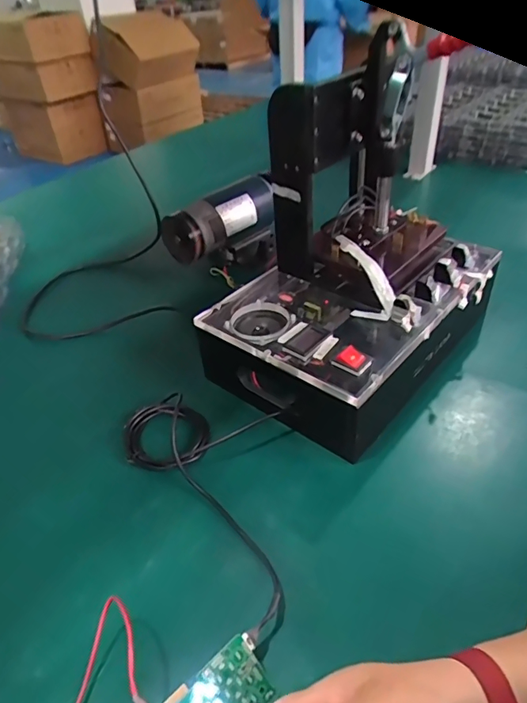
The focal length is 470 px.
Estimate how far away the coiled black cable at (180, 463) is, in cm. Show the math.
Opposite edges: (248, 423), (260, 660)
Physical size ≈ 23.1 cm
Size in the image = √((260 − 248)² + (660 − 423)²) = 237 px
Distance = focal length × physical size / size in the image = 470 × 23.1 / 237 = 45.8 cm
